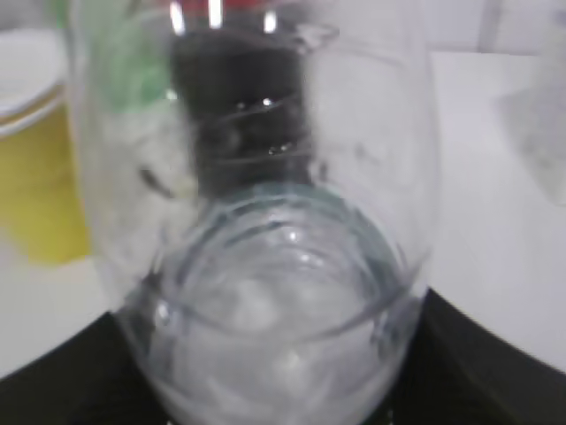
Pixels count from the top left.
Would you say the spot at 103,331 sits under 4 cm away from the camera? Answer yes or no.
no
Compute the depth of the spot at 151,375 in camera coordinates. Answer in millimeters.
81 mm
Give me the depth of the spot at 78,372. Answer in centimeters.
7 cm
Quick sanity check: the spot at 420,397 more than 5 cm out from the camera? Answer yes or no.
yes
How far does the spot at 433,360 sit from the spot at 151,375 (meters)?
0.05 m
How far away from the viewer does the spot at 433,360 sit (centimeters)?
7 cm
